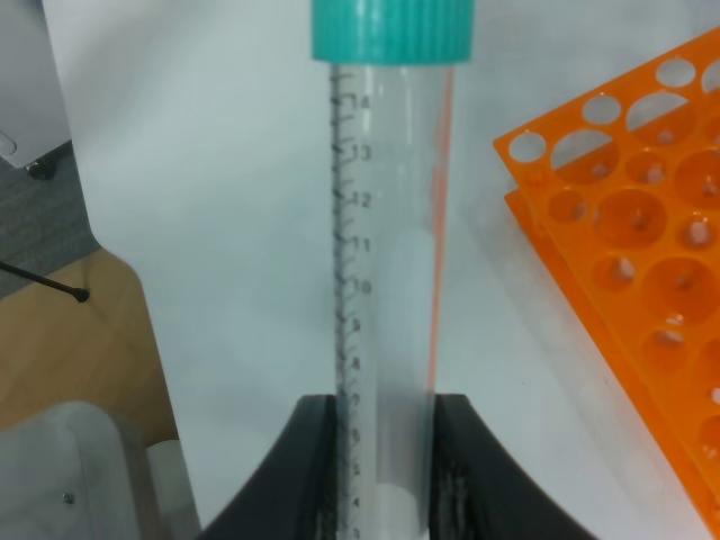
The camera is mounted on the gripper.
please estimate depth for the spot at pixel column 681, row 255
Report lengths in inches. -> 11.3
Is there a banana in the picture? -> No
The rack at column 631, row 248 nearer to the lens than the spot at pixel column 39, row 140? -> Yes
Estimate the distance from the camera to the spot at pixel column 578, row 23. Report lengths in inches. -> 16.0
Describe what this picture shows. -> A black gripper holds a clear graduated tube with a teal cap above a white surface, with an orange rack full of round holes to the right.
Which is further off, the spot at pixel column 503, row 352 or the spot at pixel column 151, row 75? -> spot at pixel column 151, row 75
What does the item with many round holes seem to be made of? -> Plastic
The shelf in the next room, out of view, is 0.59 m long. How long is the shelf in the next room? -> The shelf in the next room is 0.59 m long.
